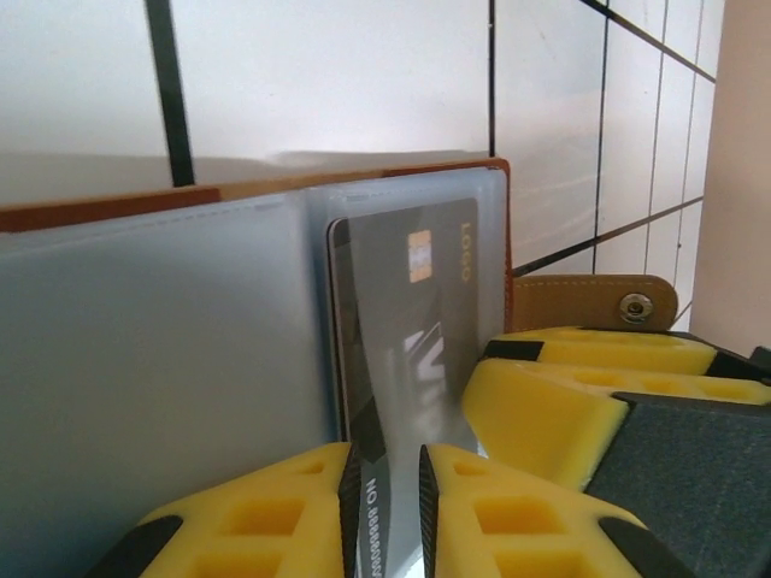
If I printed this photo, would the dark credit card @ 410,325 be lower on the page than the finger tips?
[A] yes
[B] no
[B] no
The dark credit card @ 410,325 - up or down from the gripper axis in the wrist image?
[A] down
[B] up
[B] up
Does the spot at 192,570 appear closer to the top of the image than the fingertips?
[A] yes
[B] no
[B] no
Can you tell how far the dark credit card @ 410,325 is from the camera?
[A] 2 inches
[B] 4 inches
[B] 4 inches
